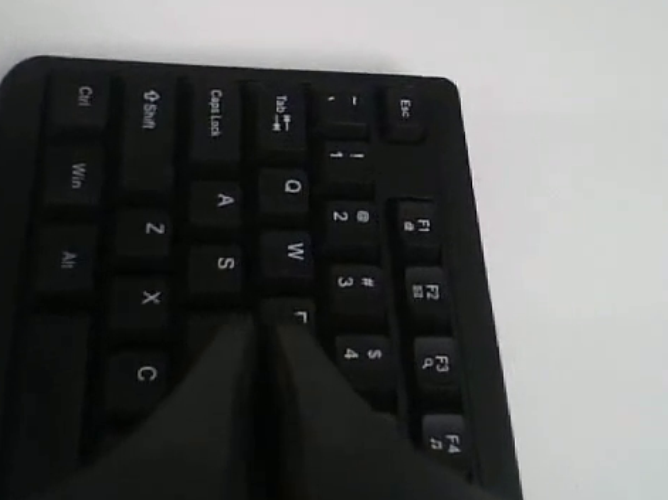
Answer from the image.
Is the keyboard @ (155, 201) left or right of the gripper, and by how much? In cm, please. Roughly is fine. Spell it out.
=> Left by three centimetres
